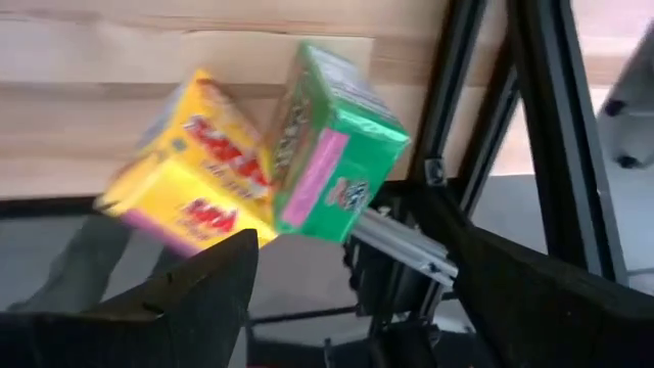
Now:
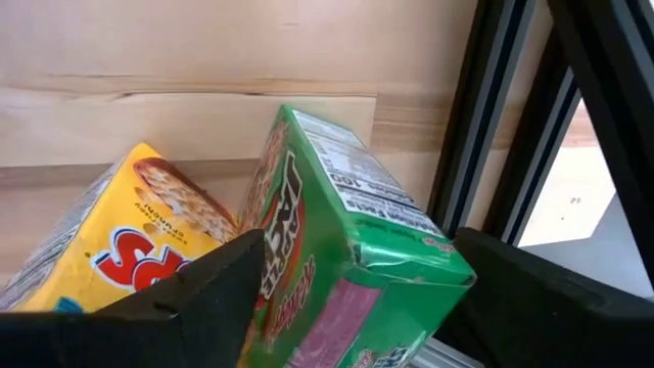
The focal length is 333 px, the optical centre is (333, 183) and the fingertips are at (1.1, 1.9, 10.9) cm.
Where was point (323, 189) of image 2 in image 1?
[320, 85]
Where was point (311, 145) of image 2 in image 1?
[317, 65]
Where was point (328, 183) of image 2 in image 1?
[324, 82]
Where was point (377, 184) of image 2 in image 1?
[360, 90]
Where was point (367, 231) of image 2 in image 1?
[342, 102]
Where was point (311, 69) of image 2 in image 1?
[323, 13]
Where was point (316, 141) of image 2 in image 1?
[322, 64]
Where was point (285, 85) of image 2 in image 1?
[303, 26]
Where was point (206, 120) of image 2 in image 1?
[247, 52]
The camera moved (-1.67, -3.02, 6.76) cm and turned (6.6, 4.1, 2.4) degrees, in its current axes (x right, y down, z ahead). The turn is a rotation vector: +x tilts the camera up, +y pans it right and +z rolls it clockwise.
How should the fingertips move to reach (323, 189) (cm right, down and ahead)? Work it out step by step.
In image 1: (320, 85)
Lens distortion: small
Without the rotation = (320, 85) rotated by (-6.6, -4.1, -2.4) degrees = (293, 126)
Disparity in y = 126 - 189 = -63 px
Pixels from centre = 126 - 183 = -57 px
Depth = (focal length * move down - pixels from centre * move ahead) / disparity = (333 * (-3.02) - (-57) * 6.76) / (-63) = (-1005.66 - (-385.32)) / (-63) = -620.34 / (-63) = 9.8 cm
Right of the camera = (x - centre x) * depth / focal length = (323 - 333) * 9.8 / 333 = -0.3 cm
Down from the camera = (y - centre y) * depth / focal length = (189 - 183) * 9.8 / 333 = 0.2 cm
Offset = (right, down, depth) - fingertips = (-0.3, 0.2, 9.8) - (1.1, 1.9, 10.9) = (-1.4, -1.7, -1.1) cm
Between the fingers? no
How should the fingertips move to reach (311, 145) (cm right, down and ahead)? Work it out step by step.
In image 1: (317, 65)
Lens distortion: small
Without the rotation = (317, 65) rotated by (-6.6, -4.1, -2.4) degrees = (290, 107)
Disparity in y = 107 - 145 = -38 px
Pixels from centre = 107 - 183 = -76 px
Depth = (focal length * move down - pixels from centre * move ahead) / disparity = (333 * (-3.02) - (-76) * 6.76) / (-38) = (-1005.66 - (-513.76)) / (-38) = -491.9 / (-38) = 12.9 cm
Right of the camera = (x - centre x) * depth / focal length = (311 - 333) * 12.9 / 333 = -0.9 cm
Down from the camera = (y - centre y) * depth / focal length = (145 - 183) * 12.9 / 333 = -1.5 cm
Offset = (right, down, depth) - fingertips = (-0.9, -1.5, 12.9) - (1.1, 1.9, 10.9) = (-2.0, -3.4, 2.0) cm
Between the fingers? no
